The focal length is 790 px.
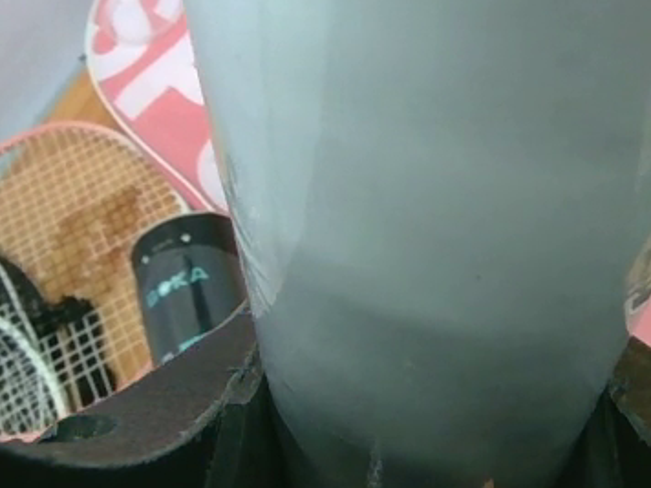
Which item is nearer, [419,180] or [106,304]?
[419,180]

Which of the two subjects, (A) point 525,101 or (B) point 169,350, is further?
(B) point 169,350

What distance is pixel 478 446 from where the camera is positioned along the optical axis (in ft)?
0.281

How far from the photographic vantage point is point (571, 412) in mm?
87

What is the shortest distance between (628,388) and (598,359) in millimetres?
12

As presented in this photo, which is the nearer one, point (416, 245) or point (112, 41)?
point (416, 245)

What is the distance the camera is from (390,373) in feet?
0.254

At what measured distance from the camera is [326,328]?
77 millimetres

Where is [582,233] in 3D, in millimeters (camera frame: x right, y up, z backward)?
(21, 1, -63)

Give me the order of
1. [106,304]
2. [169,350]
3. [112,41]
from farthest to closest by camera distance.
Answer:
[112,41]
[106,304]
[169,350]

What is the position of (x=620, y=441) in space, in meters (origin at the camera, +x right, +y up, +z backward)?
(0.032, -0.021, -0.082)

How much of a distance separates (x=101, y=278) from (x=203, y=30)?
504 millimetres

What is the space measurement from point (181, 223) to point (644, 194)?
405 millimetres

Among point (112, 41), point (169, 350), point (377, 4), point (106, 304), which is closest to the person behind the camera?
point (377, 4)

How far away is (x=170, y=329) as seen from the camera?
426 mm

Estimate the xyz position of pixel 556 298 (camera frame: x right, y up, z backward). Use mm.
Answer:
(21, -5, -69)

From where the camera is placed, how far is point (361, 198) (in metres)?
0.062

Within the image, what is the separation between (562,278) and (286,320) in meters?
0.028

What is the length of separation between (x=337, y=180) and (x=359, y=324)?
17 millimetres

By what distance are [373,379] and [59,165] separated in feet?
1.902

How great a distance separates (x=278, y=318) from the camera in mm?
82

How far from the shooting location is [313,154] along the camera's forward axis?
6.1cm

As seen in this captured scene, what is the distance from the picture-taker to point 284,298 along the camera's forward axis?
0.078 metres
